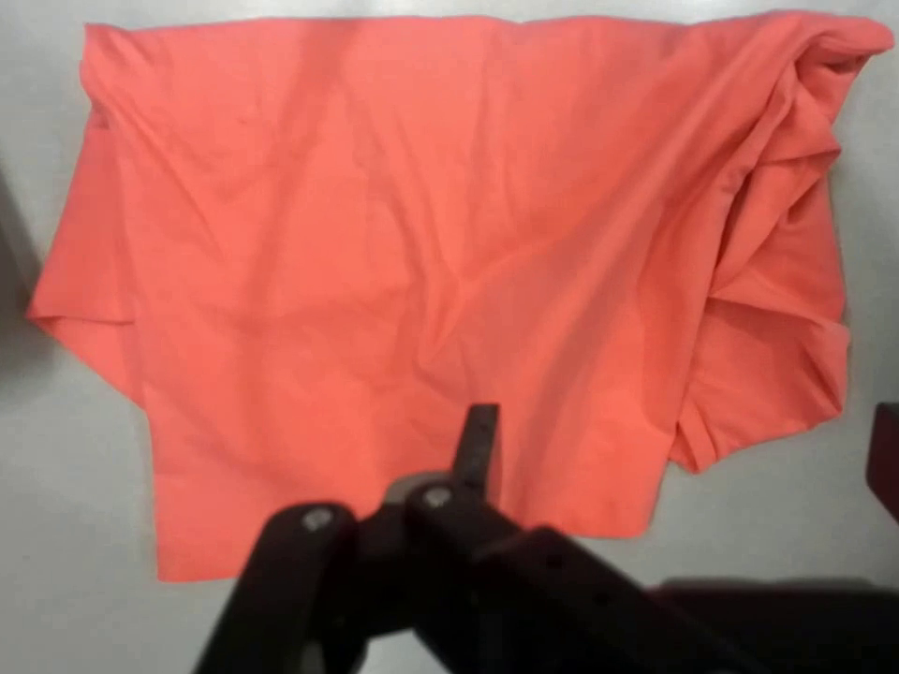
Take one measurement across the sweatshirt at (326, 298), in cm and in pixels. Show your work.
Actual size ≈ 41.9 cm
Opposite edges: (31, 303), (843, 291)
Apparent size = sqrt((843 - 31)^2 + (303 - 291)^2) = 812 px
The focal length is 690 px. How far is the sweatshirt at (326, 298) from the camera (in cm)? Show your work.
Depth = focal length * actual size / apparent size = 690 * 41.9 / 812 = 35.6 cm
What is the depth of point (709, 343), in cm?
37.0
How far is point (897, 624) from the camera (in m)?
0.088
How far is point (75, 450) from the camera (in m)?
0.384
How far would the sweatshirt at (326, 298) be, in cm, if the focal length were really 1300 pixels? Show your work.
Depth = focal length * actual size / apparent size = 1300 * 41.9 / 812 = 67.1 cm
